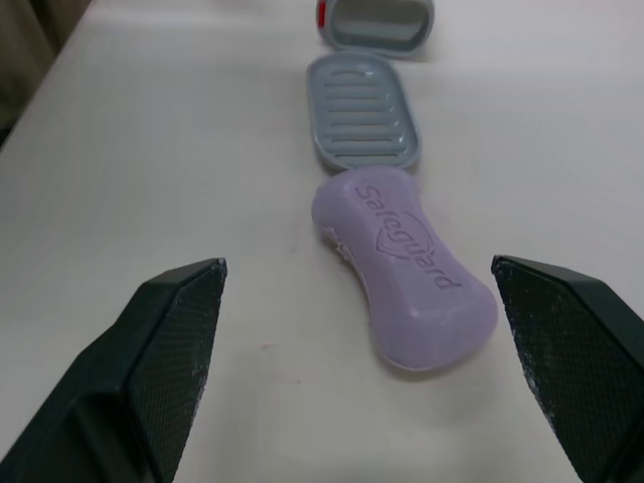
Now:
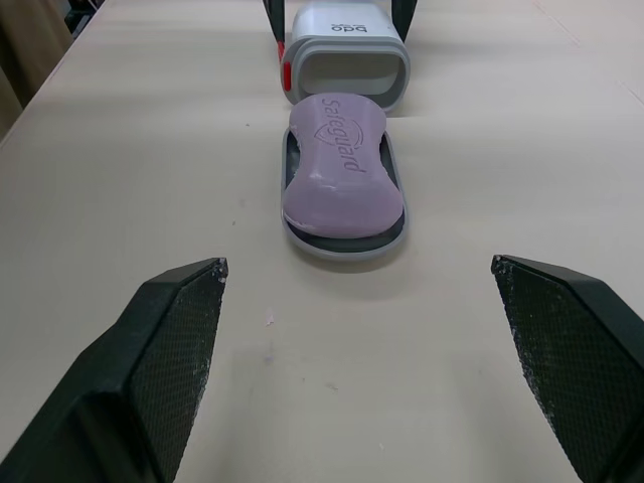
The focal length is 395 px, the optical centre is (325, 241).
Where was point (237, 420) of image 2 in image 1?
[263, 283]
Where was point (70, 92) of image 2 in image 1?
[106, 19]
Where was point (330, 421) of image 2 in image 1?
[332, 289]
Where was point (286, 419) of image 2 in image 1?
[299, 285]
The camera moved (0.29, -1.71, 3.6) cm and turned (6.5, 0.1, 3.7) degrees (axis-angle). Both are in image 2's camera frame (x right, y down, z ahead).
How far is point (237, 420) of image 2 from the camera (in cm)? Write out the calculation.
Same point in image 1: (263, 283)
Lens distortion: small
Corrected for the turn = (263, 283) rotated by (-6.5, -0.1, -3.7) degrees = (265, 333)
Shift in y = 333 - 420 = -87 px
Pixels from centre = 333 - 241 = 92 px
Depth = (focal length × move down - pixels from centre × move ahead) / shift = (395 × (-1.71) - 92 × 3.6) / (-87) = (-675.45 - 331.2) / (-87) = -1006.65 / (-87) = 11.6 cm
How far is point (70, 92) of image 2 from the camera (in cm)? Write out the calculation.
Same point in image 1: (106, 19)
Lens distortion: small
Corrected for the turn = (106, 19) rotated by (-6.5, -0.1, -3.7) degrees = (105, 88)
Shift in x = 105 - 70 = 35 px
Pixels from centre = 105 - 325 = -220 px
Depth = (focal length × move right - pixels from centre × move ahead) / shift = (395 × 0.29 - (-220) × 3.6) / 35 = (114.55 - (-792)) / 35 = 906.55 / 35 = 25.9 cm
